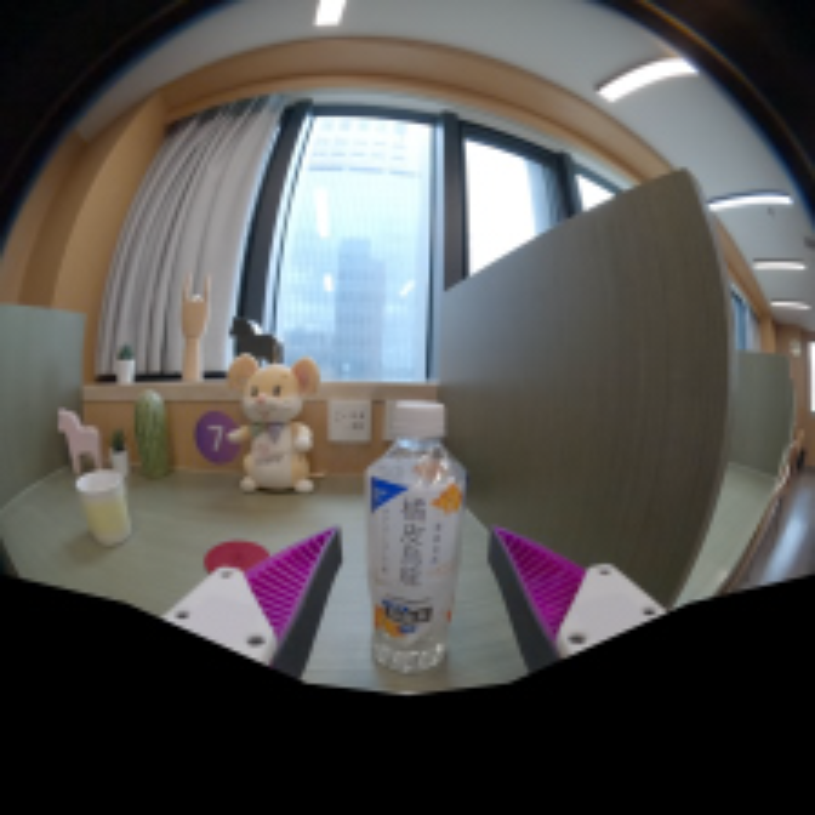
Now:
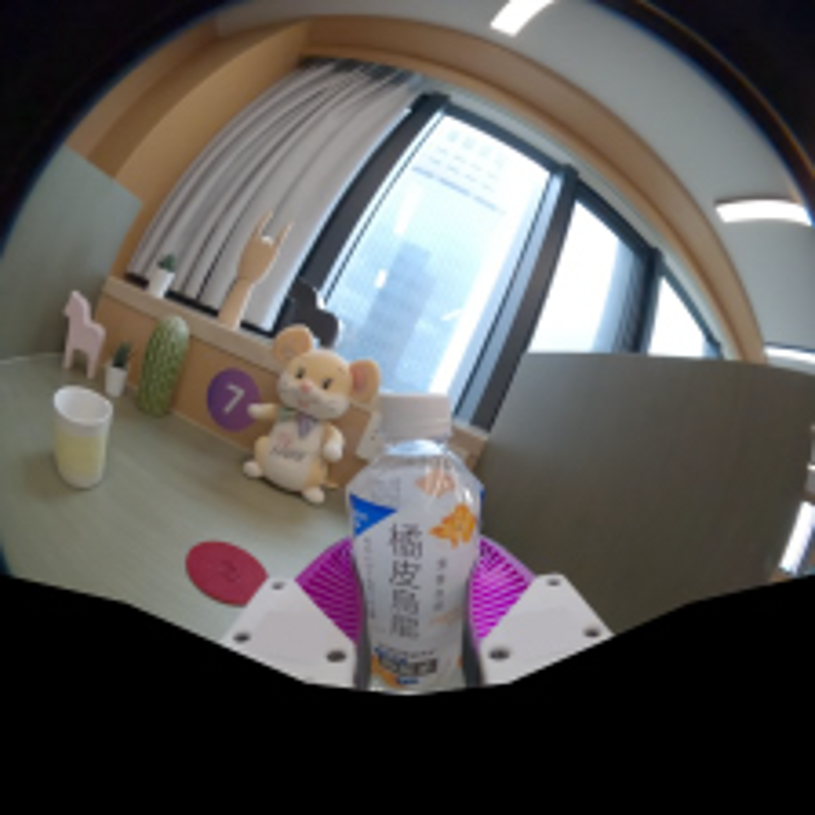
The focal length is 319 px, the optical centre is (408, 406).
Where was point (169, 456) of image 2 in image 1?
[180, 500]
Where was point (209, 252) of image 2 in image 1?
[156, 329]
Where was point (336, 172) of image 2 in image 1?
[234, 213]
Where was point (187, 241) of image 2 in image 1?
[135, 328]
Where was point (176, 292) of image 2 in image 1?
[143, 374]
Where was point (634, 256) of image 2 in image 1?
[543, 167]
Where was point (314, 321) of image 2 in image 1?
[256, 346]
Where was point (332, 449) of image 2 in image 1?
[302, 441]
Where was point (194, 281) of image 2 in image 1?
[154, 358]
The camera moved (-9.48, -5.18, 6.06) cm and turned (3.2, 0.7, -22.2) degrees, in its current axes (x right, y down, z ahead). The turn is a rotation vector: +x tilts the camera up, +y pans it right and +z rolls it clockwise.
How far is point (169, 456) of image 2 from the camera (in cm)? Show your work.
Match in image 1: (180, 500)
Lens distortion: too large to triangulate
Depth by eye ≈ 37.7 cm
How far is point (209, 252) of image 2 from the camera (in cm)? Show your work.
Match in image 1: (156, 329)
Lens distortion: too large to triangulate
Depth by eye ≈ 71.0 cm
